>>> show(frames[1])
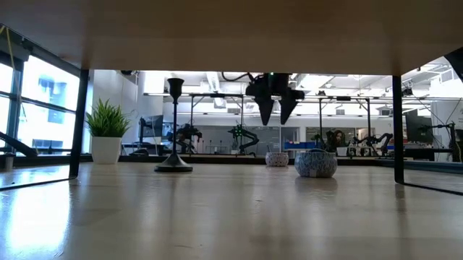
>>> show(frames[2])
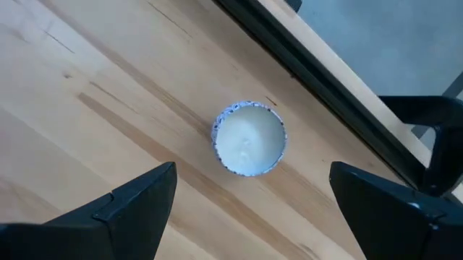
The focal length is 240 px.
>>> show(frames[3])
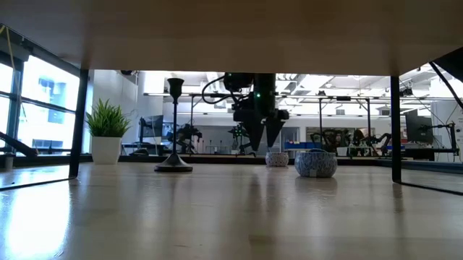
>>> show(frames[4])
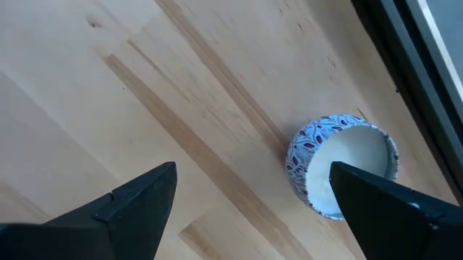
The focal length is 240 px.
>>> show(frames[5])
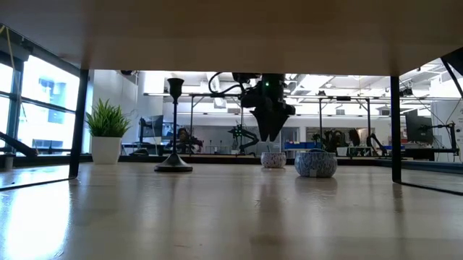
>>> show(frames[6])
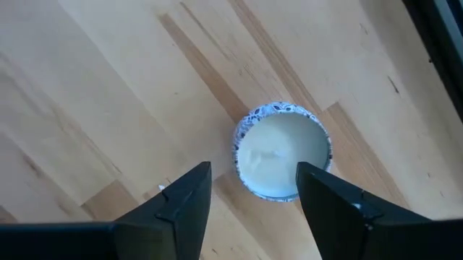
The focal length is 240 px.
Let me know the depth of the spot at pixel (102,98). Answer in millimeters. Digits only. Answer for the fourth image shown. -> 134
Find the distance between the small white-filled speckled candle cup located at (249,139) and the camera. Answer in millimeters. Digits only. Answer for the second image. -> 194
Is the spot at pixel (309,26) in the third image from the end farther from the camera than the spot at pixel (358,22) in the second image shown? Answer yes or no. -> No
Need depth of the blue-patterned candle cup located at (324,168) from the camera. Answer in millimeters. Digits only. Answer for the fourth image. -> 136
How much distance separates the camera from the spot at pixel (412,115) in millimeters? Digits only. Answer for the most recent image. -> 174
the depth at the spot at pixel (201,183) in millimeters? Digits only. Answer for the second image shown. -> 222
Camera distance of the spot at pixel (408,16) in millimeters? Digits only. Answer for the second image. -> 1147
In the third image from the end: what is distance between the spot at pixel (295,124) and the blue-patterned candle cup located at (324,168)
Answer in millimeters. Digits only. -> 36
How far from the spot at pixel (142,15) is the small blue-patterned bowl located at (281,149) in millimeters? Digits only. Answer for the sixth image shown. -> 125
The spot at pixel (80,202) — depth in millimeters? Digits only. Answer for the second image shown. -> 210
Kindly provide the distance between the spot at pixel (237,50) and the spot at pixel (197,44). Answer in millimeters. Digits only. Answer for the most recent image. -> 26
